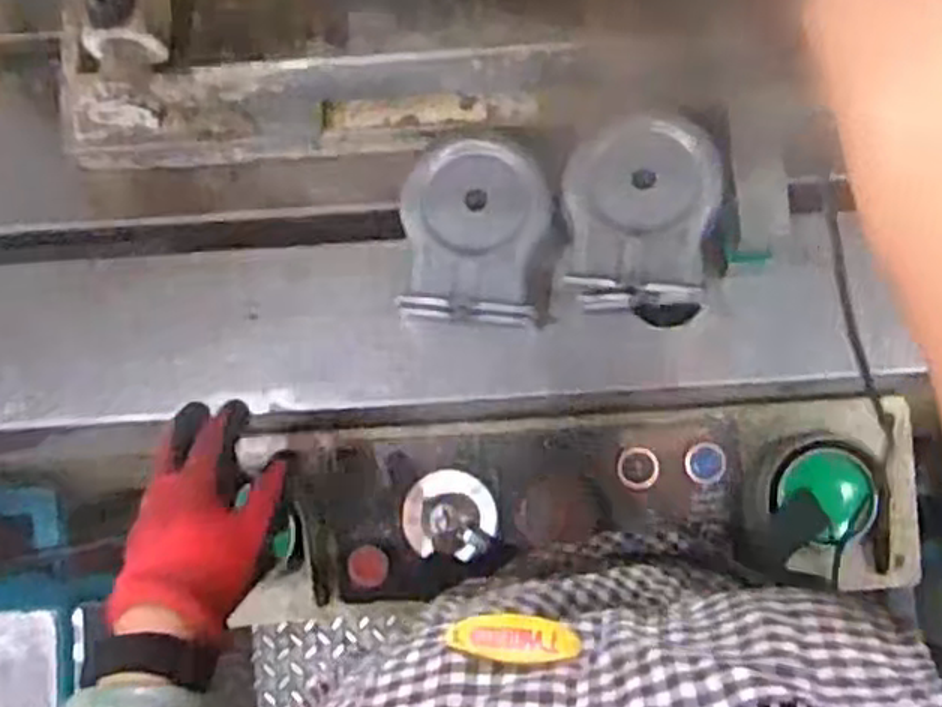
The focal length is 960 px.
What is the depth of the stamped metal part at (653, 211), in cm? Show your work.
Opposite edges: (651, 112), (651, 309)
Physical span ≈ 12.4 cm
Apparent span = 309 - 112 = 197 px
Depth = focal length · physical span / apparent span = 960 · 12.4 / 197 = 60.4 cm
